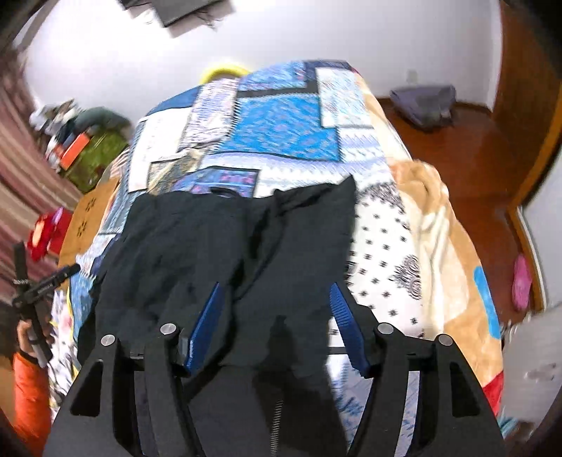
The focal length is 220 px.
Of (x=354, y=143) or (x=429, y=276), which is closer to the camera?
(x=429, y=276)

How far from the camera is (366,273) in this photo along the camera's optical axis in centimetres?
19.9

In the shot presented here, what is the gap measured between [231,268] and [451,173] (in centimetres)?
119.8

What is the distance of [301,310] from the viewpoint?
206 millimetres

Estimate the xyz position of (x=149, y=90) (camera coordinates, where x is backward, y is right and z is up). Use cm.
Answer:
(-109.9, -88.7, 100.9)

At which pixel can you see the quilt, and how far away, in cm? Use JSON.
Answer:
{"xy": [285, 130], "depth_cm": 45.3}

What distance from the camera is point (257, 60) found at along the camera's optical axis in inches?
40.18

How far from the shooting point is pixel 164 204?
334mm

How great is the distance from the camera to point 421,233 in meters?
0.21

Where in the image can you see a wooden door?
[527,105]

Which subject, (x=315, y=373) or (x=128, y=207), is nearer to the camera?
(x=315, y=373)

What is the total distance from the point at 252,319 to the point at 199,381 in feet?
0.32

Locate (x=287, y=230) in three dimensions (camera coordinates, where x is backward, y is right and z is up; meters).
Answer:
(-0.275, 0.016, 0.002)

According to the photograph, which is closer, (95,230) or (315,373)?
(315,373)

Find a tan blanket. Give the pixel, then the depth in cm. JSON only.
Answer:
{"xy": [436, 225], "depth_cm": 21.7}

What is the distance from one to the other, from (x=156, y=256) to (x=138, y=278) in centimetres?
4.4

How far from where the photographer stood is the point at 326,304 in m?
0.20

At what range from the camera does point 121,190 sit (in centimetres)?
54.2

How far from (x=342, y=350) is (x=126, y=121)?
6.320 feet

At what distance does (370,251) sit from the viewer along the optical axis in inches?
8.27
